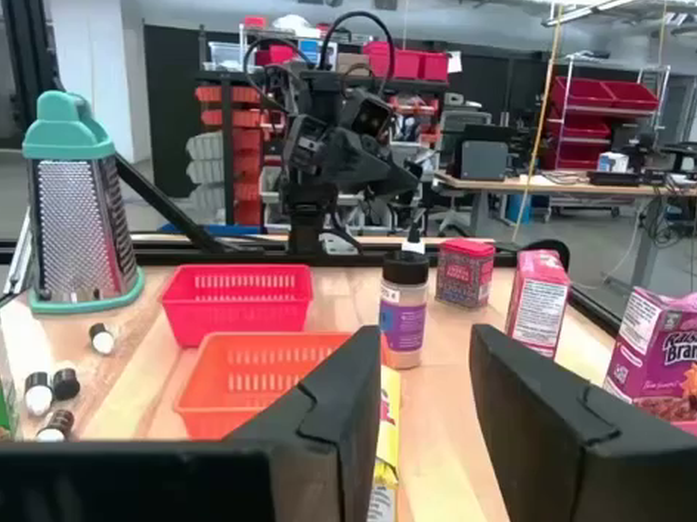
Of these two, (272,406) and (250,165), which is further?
(250,165)

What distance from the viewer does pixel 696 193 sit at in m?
2.326

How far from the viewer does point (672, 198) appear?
2.505 m

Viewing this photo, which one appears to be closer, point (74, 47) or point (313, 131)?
point (313, 131)

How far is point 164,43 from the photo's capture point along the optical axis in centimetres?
388.9

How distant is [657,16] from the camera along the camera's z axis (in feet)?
14.630

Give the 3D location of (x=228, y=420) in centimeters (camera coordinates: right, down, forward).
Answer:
(-7.7, 10.3, 31.2)

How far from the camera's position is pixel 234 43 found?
330.0 cm

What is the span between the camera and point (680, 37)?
4.470 metres

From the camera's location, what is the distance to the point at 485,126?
2.279 metres

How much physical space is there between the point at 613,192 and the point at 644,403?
230.8 cm

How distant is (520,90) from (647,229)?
2.200m

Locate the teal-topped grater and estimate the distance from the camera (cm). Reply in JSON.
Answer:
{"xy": [77, 208], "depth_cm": 55.7}

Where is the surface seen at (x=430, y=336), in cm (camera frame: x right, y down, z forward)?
(9.5, 8.7, 54.4)

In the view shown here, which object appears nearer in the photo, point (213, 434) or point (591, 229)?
point (213, 434)

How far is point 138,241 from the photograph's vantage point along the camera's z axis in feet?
2.597

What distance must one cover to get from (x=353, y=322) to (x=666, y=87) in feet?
17.833

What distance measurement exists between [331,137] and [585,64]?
16.022 feet
